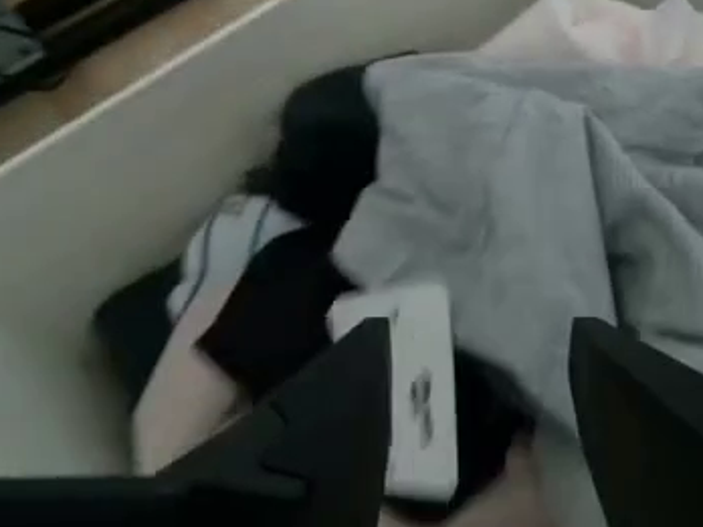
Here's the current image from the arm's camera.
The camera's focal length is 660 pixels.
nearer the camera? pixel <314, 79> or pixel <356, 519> pixel <356, 519>
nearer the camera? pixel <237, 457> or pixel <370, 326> pixel <237, 457>
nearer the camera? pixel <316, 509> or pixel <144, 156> pixel <316, 509>
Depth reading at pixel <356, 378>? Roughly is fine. ~82 millimetres
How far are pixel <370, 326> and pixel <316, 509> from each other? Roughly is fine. ~43 millimetres
